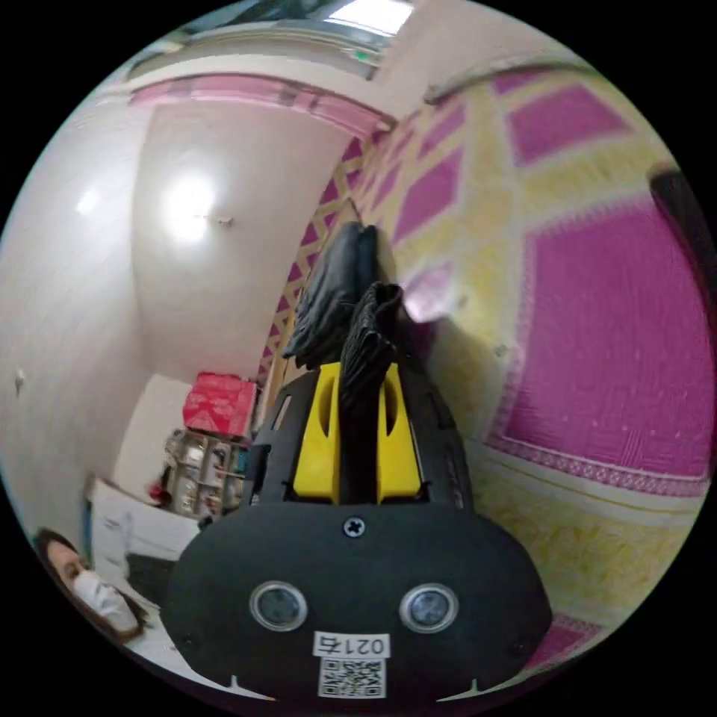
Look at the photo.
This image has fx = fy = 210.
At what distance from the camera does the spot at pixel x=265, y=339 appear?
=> Around 294.6 cm.
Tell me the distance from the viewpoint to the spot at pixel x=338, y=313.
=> Around 35.3 cm.
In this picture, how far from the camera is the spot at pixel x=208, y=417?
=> Around 289.0 cm.
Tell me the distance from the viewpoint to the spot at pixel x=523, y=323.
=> Around 12.6 cm.
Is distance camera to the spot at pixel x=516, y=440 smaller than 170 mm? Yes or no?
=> Yes.
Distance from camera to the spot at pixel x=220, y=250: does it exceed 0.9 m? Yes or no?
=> Yes.
